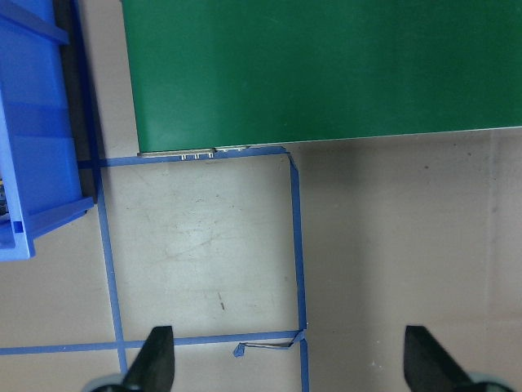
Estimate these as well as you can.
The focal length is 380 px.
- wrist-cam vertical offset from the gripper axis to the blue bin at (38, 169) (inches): 2.4 up
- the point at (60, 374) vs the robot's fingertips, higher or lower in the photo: lower
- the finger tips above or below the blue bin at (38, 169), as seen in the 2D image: below
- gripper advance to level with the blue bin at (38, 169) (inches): 8.5
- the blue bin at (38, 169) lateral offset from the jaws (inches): 9.2 to the left
